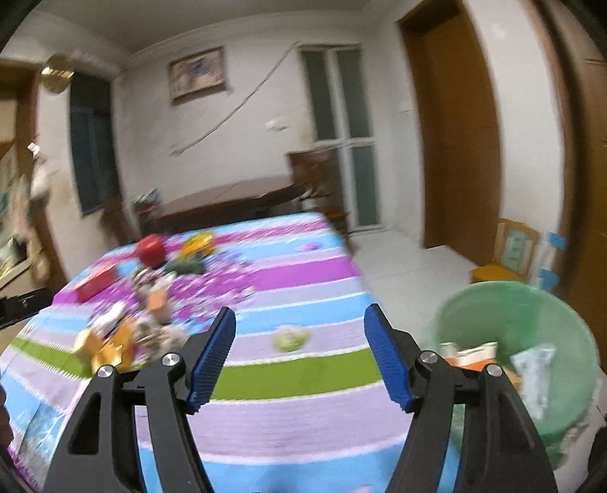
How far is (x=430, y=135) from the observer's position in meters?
1.627

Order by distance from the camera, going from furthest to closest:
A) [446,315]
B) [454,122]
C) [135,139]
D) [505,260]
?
1. [135,139]
2. [454,122]
3. [505,260]
4. [446,315]

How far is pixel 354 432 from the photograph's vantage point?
0.438ft

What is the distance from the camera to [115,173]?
182.7cm

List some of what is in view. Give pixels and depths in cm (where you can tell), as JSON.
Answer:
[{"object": "dark wooden table", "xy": [228, 196]}, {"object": "green-lined trash bin", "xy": [535, 318]}, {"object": "brown doors", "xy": [453, 149], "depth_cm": 153.4}, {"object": "small crumpled ball", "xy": [290, 339], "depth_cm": 24.1}, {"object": "small yellow chair", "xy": [508, 255], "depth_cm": 95.1}]

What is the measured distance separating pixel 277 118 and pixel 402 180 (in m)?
1.347

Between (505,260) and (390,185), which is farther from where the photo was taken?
(390,185)

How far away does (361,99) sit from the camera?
6.842 feet

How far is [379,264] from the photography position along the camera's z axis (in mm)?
1854

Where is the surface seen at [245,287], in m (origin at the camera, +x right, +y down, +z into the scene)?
(-0.087, 0.062, 0.354)

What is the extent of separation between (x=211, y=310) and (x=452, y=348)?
31.0 centimetres

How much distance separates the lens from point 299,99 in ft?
6.581

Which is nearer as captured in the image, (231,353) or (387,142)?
(231,353)

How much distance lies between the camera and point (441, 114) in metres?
1.526

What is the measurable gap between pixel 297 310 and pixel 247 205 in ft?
3.155

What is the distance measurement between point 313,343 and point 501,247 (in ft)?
4.369

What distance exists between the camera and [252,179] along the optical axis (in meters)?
2.093

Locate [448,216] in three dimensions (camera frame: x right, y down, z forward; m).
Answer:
(1.255, -0.267, 1.807)
